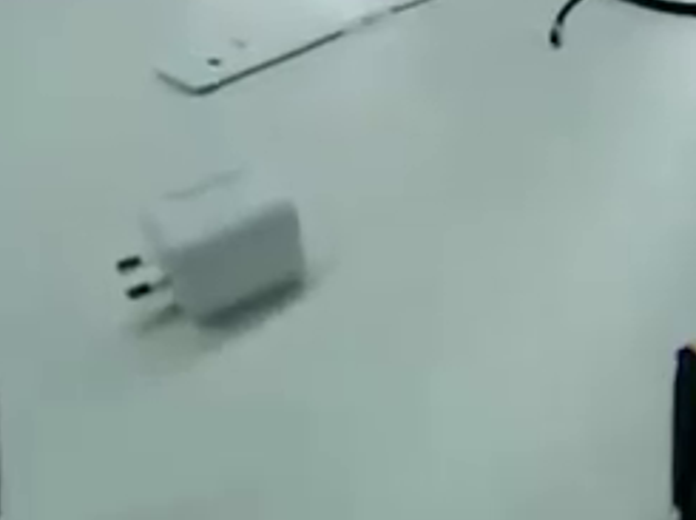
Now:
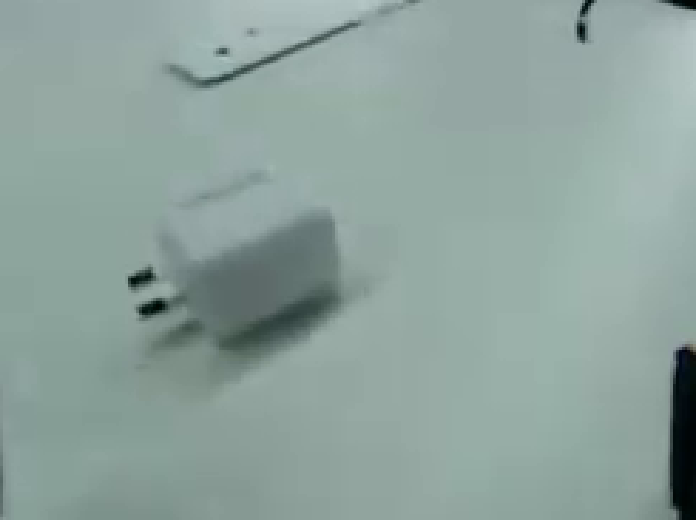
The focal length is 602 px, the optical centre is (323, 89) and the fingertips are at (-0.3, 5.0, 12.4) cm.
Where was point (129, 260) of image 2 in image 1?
[118, 248]
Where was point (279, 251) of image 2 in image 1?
[252, 239]
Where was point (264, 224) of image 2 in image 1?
[235, 213]
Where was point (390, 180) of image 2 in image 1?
[365, 179]
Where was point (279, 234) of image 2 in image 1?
[248, 222]
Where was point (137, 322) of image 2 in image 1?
[126, 303]
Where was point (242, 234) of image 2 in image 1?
[216, 222]
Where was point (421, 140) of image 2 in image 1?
[398, 143]
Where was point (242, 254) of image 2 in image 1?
[219, 241]
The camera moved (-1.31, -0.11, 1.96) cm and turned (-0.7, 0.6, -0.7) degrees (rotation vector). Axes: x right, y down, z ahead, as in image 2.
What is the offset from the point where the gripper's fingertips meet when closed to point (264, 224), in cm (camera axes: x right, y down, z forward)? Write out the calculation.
Same point in image 1: (235, 213)
Lens distortion: small
With the camera's turn undone = (235, 213) rotated by (0.7, -0.6, 0.7) degrees = (227, 204)
Shift in x = 227 - 264 = -37 px
Pixels from centre = 227 - 323 = -96 px
Depth = (focal length * move right - pixels from centre * move ahead) / shift = (602 * (-1.31) - (-96) * 1.96) / (-37) = (-788.62 - (-188.16)) / (-37) = -600.46 / (-37) = 16.2 cm
Right of the camera = (x - centre x) * depth / focal length = (264 - 323) * 16.2 / 602 = -1.6 cm
Down from the camera = (y - centre y) * depth / focal length = (224 - 89) * 16.2 / 602 = 3.6 cm
Offset = (right, down, depth) - fingertips = (-1.6, 3.6, 16.2) - (-0.3, 5.0, 12.4) = (-1.3, -1.4, 3.8) cm
Between the fingers? no
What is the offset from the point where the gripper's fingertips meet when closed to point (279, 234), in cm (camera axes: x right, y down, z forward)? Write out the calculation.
Same point in image 1: (248, 222)
Lens distortion: small
With the camera's turn undone = (248, 222) rotated by (0.7, -0.6, 0.7) degrees = (240, 214)
Shift in x = 240 - 279 = -39 px
Pixels from centre = 240 - 323 = -83 px
Depth = (focal length * move right - pixels from centre * move ahead) / shift = (602 * (-1.31) - (-83) * 1.96) / (-39) = (-788.62 - (-162.68)) / (-39) = -625.94 / (-39) = 16.0 cm
Right of the camera = (x - centre x) * depth / focal length = (279 - 323) * 16.0 / 602 = -1.2 cm
Down from the camera = (y - centre y) * depth / focal length = (234 - 89) * 16.0 / 602 = 3.9 cm
Offset = (right, down, depth) - fingertips = (-1.2, 3.9, 16.0) - (-0.3, 5.0, 12.4) = (-0.9, -1.1, 3.6) cm
Between the fingers? no
